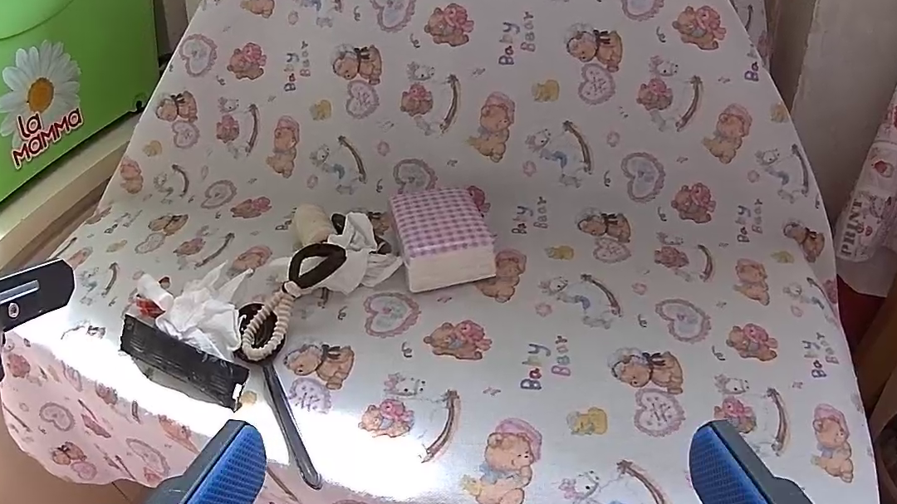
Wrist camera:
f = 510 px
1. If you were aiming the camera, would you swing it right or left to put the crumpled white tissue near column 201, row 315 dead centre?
Left
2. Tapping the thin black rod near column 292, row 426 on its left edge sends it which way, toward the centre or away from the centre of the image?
Toward the centre
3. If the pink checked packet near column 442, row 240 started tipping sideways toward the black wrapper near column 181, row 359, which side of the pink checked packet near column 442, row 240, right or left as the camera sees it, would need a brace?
Left
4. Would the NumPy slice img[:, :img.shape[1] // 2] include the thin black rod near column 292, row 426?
Yes
